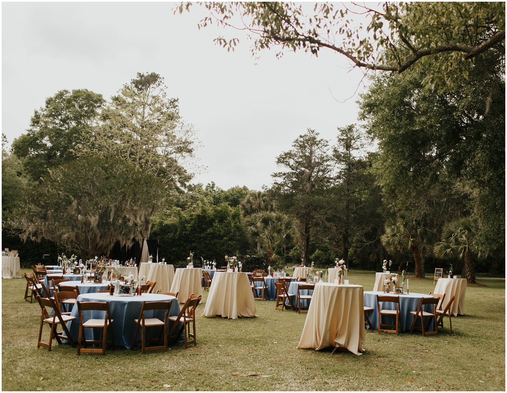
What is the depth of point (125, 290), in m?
6.098
